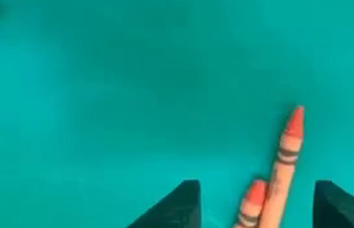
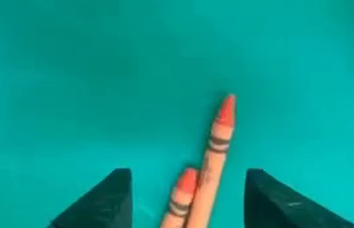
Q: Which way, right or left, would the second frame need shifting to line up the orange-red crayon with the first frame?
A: right
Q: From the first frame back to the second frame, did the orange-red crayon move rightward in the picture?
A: no
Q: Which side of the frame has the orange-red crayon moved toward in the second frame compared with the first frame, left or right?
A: left
